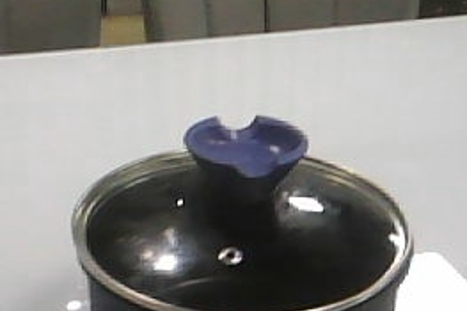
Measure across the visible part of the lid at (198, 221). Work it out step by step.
True size ≈ 16.8 cm
Endpoints: (73, 221), (403, 221)
Apparent size = 403 − 73 = 330 px
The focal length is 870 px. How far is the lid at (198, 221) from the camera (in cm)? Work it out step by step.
Distance from the camera = focal length × true size ÷ apparent size = 870 × 16.8 ÷ 330 = 44.3 cm
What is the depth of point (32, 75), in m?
0.85
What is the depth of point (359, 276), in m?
0.41
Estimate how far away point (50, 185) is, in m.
0.65
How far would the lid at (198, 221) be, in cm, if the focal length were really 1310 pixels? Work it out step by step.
Distance from the camera = focal length × true size ÷ apparent size = 1310 × 16.8 ÷ 330 = 66.7 cm
